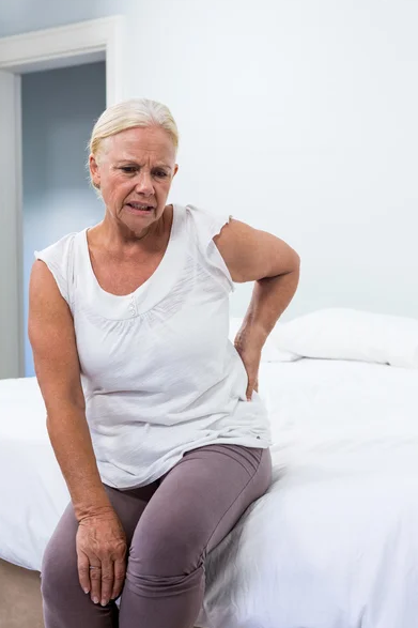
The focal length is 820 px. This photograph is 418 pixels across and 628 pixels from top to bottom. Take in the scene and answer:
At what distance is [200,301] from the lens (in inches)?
56.3

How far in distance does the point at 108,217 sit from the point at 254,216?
1.93 metres

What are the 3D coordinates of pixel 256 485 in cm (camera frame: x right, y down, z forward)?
(8, 28, 136)

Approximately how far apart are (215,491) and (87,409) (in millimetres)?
324

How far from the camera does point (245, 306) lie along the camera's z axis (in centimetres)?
344

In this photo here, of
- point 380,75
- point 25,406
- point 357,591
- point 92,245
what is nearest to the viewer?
point 357,591

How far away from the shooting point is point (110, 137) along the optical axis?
141cm

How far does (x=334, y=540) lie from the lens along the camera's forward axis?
1.24 m

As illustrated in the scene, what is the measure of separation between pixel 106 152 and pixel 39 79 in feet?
13.0

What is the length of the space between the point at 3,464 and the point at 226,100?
2.16 meters

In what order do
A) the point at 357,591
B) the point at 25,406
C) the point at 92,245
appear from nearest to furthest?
the point at 357,591
the point at 92,245
the point at 25,406

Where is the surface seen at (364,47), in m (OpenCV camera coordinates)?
(0.58, -1.00, 3.07)

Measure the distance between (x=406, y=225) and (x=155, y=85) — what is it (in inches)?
52.0

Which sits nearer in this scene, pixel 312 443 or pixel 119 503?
pixel 119 503

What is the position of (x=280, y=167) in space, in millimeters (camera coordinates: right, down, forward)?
(288, -589, 3299)

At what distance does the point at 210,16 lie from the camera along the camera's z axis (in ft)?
11.3

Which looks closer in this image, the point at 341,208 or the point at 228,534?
the point at 228,534

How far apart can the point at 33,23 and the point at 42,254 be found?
2.86 metres

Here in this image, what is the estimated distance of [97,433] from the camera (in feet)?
4.74

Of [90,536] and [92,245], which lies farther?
[92,245]

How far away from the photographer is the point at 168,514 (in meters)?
1.20

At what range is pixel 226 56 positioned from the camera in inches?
134

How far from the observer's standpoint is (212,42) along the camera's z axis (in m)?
3.44
